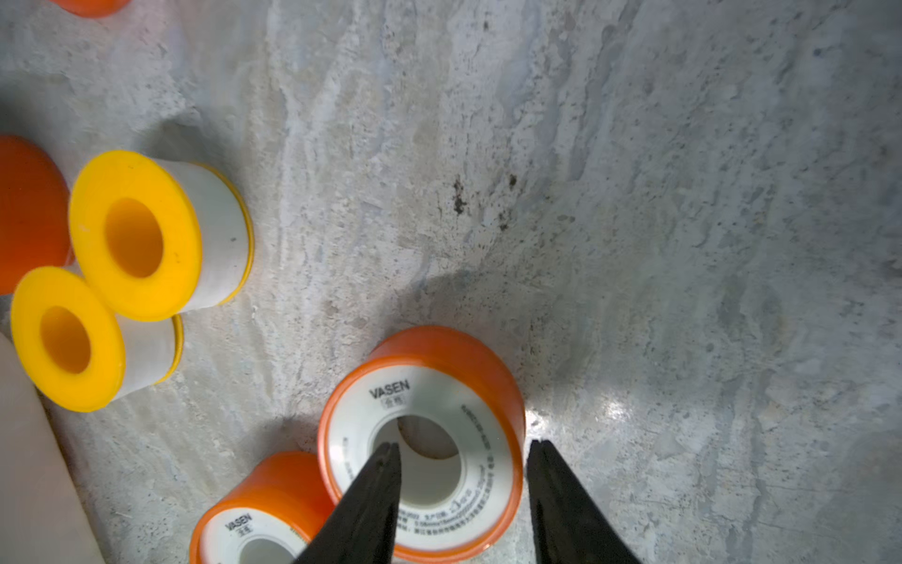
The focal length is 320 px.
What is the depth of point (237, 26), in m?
0.115
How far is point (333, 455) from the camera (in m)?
0.103
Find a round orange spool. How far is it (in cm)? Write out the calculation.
Pixel: (433, 374)
Opposite edges: (351, 372), (514, 515)
Size in pixels = √((514 - 351)² + (515 - 372)²) = 217 px
Physical size ≈ 6.3 cm
Distance from the camera = focal length × physical size / size in pixels = 320 × 6.3 / 217 = 9.3 cm
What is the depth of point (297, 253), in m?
0.125
